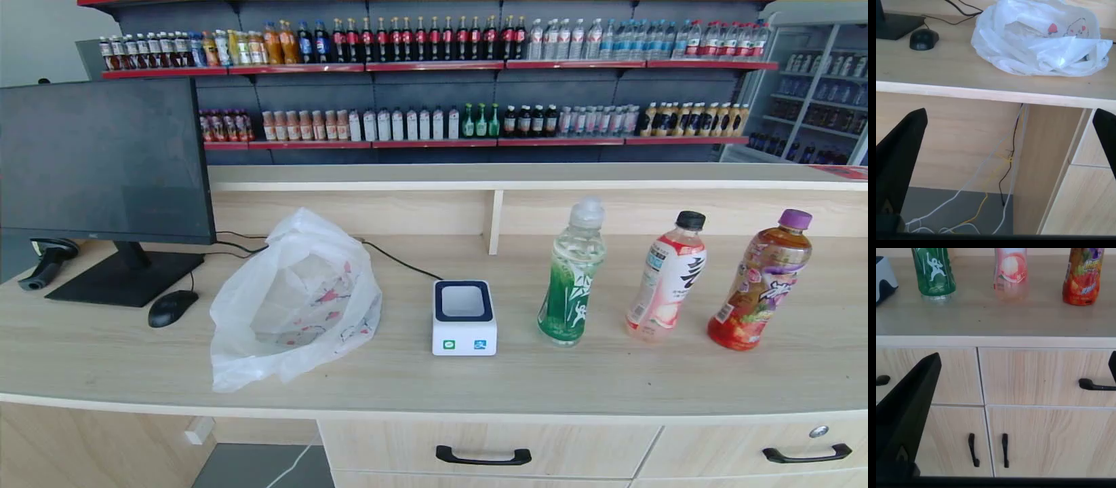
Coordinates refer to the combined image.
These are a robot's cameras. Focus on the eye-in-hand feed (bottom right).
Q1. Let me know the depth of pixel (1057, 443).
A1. About 41.6 centimeters.

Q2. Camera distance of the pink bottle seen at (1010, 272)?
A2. About 34.7 centimeters.

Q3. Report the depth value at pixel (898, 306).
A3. About 36.3 centimeters.

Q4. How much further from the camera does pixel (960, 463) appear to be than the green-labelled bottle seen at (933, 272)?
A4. About 14.9 centimeters.

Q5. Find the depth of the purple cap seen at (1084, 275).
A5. About 31.7 centimeters.

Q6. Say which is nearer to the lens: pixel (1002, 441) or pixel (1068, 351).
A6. Pixel (1068, 351).

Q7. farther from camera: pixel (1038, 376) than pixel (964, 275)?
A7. No.

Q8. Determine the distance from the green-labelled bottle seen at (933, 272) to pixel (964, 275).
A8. About 13.2 centimeters.

